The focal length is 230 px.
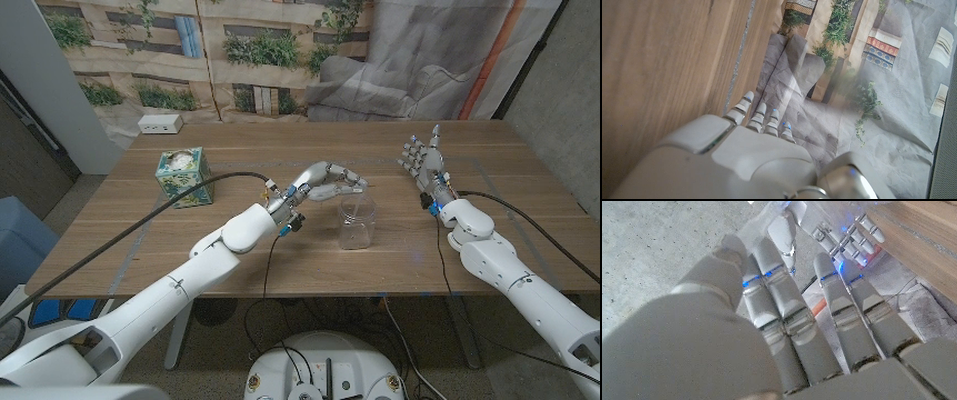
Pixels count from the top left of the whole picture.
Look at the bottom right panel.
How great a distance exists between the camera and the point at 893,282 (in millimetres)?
699

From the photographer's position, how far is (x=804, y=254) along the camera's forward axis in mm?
952

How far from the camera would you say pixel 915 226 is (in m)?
0.394

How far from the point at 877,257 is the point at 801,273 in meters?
0.327

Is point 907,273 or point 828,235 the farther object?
point 907,273

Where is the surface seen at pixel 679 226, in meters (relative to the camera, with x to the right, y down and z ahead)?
(-0.294, -0.205, 0.801)

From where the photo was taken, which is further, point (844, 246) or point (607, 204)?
point (607, 204)

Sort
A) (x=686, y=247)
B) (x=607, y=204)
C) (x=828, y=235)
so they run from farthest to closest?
1. (x=686, y=247)
2. (x=607, y=204)
3. (x=828, y=235)

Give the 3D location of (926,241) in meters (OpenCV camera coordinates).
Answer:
(0.277, -0.103, 0.395)

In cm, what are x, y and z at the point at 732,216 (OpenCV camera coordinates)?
(-14.2, -24.8, 81.9)

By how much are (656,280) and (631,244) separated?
4.74 inches

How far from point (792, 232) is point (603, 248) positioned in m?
0.675

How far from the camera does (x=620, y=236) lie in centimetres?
78.3

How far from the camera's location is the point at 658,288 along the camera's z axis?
2.921ft

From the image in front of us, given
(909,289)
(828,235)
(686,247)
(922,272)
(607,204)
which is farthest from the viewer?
(686,247)

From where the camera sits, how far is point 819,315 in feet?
2.886

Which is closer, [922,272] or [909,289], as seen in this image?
[922,272]

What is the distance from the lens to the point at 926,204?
0.302m

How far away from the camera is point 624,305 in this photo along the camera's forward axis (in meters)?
0.894

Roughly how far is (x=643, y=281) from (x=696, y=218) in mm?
265

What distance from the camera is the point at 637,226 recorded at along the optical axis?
779 mm

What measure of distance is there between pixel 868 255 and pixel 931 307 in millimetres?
326

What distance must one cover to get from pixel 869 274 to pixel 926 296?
231mm
